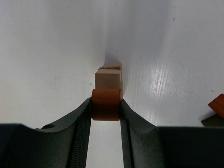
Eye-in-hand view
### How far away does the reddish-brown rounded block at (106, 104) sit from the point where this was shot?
The estimated depth of the reddish-brown rounded block at (106, 104) from the camera is 14.1 centimeters.

